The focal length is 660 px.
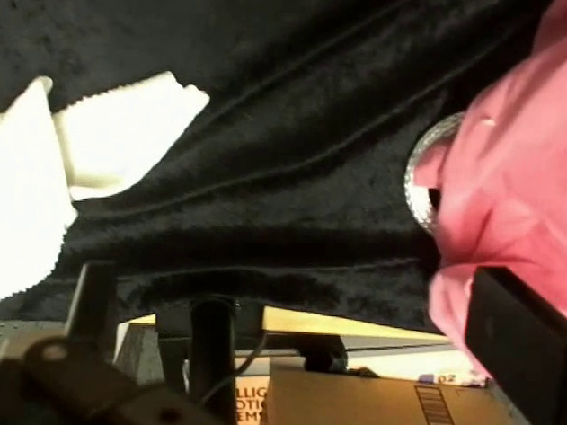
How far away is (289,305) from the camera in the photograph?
45.2cm

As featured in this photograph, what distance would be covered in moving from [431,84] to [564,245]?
112 millimetres

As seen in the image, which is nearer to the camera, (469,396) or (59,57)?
(59,57)

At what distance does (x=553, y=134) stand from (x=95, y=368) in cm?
29.0

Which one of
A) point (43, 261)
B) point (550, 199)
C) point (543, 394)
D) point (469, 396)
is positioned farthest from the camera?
point (469, 396)

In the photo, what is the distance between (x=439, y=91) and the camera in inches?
15.73

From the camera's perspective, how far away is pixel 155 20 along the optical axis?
0.36 meters

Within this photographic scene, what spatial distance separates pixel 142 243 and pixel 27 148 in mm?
116

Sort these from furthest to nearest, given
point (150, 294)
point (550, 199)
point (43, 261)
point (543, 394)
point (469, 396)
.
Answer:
point (469, 396), point (150, 294), point (43, 261), point (550, 199), point (543, 394)

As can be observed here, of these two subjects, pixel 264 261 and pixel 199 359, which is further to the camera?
pixel 264 261

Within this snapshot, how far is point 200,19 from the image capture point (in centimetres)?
35.9

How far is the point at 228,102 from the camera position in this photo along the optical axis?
38.7cm

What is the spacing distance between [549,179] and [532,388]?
22.8 centimetres

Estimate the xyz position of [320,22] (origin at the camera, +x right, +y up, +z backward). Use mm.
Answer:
(19, 104, -368)

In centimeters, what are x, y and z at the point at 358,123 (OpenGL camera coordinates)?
(4.4, 5.3, -40.6)

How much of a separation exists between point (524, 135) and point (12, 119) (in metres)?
0.27

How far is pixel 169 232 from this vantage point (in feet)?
1.42

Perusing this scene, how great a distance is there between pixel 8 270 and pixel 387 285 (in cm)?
25.6

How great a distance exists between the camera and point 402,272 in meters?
0.47

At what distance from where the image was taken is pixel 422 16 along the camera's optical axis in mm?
373

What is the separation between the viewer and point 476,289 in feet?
0.54

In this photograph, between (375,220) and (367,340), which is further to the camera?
(367,340)

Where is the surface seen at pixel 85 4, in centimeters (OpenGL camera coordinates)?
(-10.9, 11.5, -34.9)
